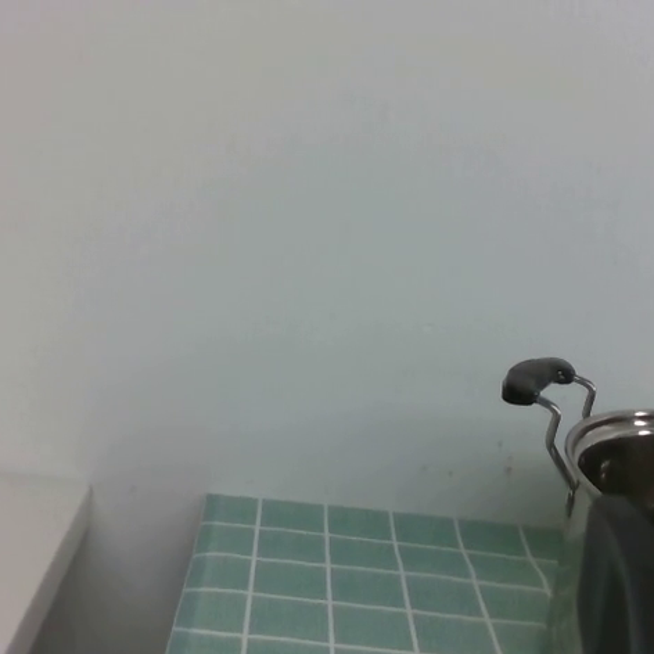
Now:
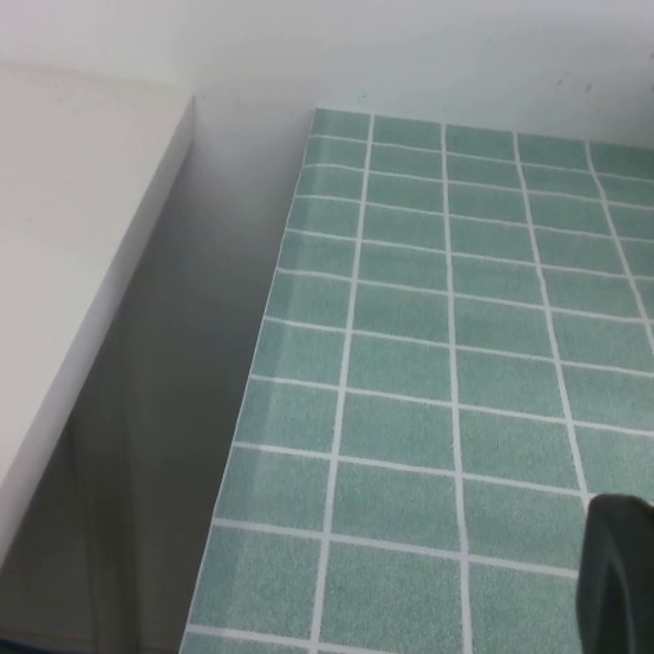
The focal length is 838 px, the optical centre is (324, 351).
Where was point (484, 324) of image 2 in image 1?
out of view
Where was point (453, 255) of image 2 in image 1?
[337, 647]
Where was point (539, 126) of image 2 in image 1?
[412, 505]
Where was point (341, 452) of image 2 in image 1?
out of view
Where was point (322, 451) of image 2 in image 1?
out of view
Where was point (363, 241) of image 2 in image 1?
[250, 636]
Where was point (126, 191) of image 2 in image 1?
[16, 593]
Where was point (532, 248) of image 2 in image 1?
[411, 635]
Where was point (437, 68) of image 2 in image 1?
[316, 457]
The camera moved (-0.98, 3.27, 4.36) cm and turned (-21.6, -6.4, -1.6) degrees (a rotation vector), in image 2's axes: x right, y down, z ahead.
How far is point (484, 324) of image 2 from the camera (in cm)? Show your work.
Same point in image 1: out of view, so can't triangulate
Estimated depth ~ 40.4 cm
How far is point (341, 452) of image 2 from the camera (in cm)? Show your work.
Same point in image 1: out of view, so can't triangulate
Estimated depth ~ 32.9 cm
